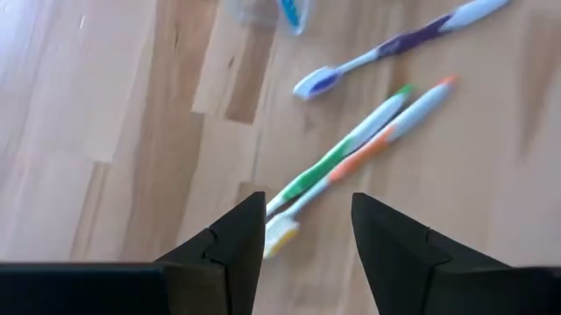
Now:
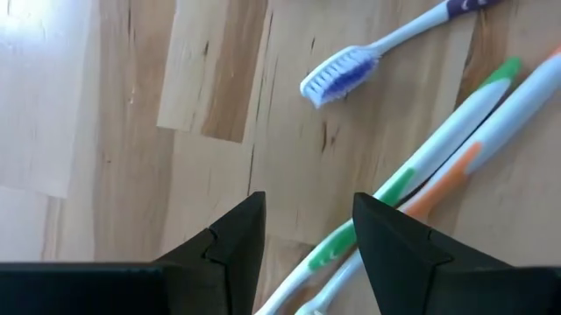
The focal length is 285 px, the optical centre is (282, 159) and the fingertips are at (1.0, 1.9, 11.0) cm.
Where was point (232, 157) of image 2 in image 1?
[245, 134]
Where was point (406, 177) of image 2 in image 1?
[348, 141]
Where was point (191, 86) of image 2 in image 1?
[219, 85]
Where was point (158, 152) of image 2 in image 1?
[190, 130]
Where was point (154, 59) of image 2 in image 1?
[193, 67]
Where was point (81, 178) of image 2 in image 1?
[126, 147]
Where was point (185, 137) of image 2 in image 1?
[212, 120]
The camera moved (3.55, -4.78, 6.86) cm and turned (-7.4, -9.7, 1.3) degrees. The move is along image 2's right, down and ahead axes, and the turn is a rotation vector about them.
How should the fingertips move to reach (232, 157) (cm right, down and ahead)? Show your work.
Match in image 1: (245, 134)
Lens distortion: small
With the camera's turn undone = (245, 134) rotated by (7.4, 9.7, -1.3) degrees = (292, 97)
Shift in x = 292 − 232 = 60 px
Pixels from centre = 292 − 282 = 10 px
Depth = (focal length × move right − pixels from centre × move ahead) / shift = (285 × 3.55 − 10 × 6.86) / 60 = (1011.75 − 68.6) / 60 = 943.15 / 60 = 15.7 cm
Right of the camera = (x − centre x) × depth / focal length = (232 − 282) × 15.7 / 285 = -2.8 cm
Down from the camera = (y − centre y) × depth / focal length = (157 − 159) × 15.7 / 285 = -0.1 cm
Offset = (right, down, depth) − fingertips = (-2.8, -0.1, 15.7) − (1.0, 1.9, 11.0) = (-3.8, -2.0, 4.7) cm
Between the fingers? no
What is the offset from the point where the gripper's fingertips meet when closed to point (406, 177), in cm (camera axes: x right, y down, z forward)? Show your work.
Match in image 1: (348, 141)
Lens distortion: small
With the camera's turn undone = (348, 141) rotated by (7.4, 9.7, -1.3) degrees = (402, 99)
Shift in y = 99 − 177 = -78 px
Pixels from centre = 99 − 159 = -60 px
Depth = (focal length × move down − pixels from centre × move ahead) / shift = (285 × (-4.78) − (-60) × 6.86) / (-78) = (-1362.3 − (-411.6)) / (-78) = -950.7 / (-78) = 12.2 cm
Right of the camera = (x − centre x) × depth / focal length = (406 − 282) × 12.2 / 285 = 5.3 cm
Down from the camera = (y − centre y) × depth / focal length = (177 − 159) × 12.2 / 285 = 0.8 cm
Offset = (right, down, depth) − fingertips = (5.3, 0.8, 12.2) − (1.0, 1.9, 11.0) = (4.3, -1.1, 1.2) cm
Between the fingers? no
